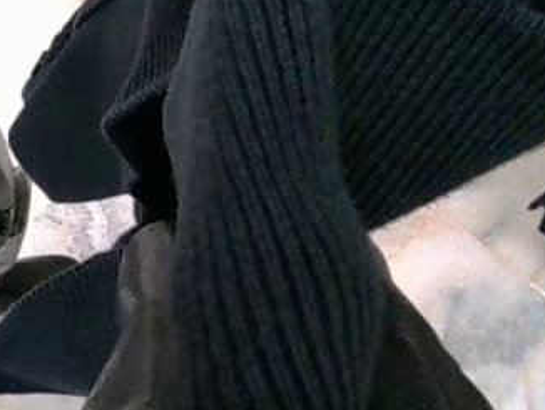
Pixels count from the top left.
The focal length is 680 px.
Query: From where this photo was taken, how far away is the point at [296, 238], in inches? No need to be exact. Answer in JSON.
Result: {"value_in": 2}
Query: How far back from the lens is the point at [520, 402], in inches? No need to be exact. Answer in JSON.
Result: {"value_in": 35}
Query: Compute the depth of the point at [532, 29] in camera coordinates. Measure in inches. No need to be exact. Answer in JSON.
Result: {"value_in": 3}
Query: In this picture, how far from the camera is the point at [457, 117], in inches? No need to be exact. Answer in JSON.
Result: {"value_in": 3}
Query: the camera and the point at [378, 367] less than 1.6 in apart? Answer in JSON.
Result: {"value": false}
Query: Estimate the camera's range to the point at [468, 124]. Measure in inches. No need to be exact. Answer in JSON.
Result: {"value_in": 3}
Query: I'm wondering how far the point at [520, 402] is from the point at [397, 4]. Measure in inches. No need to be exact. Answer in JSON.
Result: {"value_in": 36}
